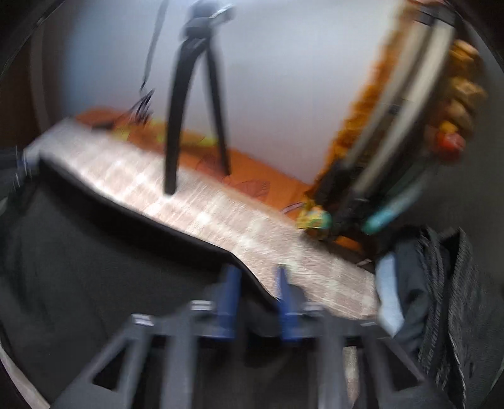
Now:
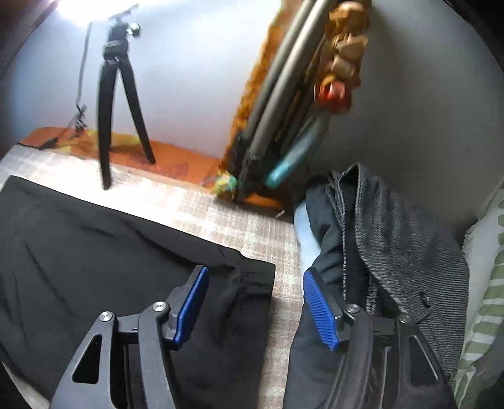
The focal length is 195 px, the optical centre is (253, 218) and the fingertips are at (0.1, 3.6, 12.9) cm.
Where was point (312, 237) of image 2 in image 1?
[395, 296]
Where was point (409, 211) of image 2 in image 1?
[482, 280]
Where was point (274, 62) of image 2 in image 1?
[386, 88]
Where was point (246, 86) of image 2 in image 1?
[349, 108]
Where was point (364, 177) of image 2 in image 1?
[465, 246]
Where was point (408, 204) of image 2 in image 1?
[482, 272]
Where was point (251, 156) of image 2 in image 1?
[359, 197]
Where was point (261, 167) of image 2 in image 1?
[362, 210]
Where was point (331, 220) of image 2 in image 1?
[422, 284]
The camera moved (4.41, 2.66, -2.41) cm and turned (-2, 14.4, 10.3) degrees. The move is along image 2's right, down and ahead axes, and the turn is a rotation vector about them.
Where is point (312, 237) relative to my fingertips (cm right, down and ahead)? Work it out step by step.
Same point in image 1: (395, 296)
Lens distortion: too large to triangulate
Depth ≈ 18.5 cm
Right of the camera ≈ 5.8 cm
Down from the camera ≈ 1.9 cm
Offset = (right, down, depth) − fingertips = (5.8, 1.9, 18.5) − (0.1, 3.6, 12.9) = (5.7, -1.7, 5.6) cm
Between the fingers? no
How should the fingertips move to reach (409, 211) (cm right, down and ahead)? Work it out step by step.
Same point in image 1: (482, 280)
Lens distortion: too large to triangulate
Depth ≈ 14.7 cm
Right of the camera ≈ 15.4 cm
Down from the camera ≈ -0.7 cm
Offset = (right, down, depth) − fingertips = (15.4, -0.7, 14.7) − (0.1, 3.6, 12.9) = (15.3, -4.3, 1.8) cm
Between the fingers? no
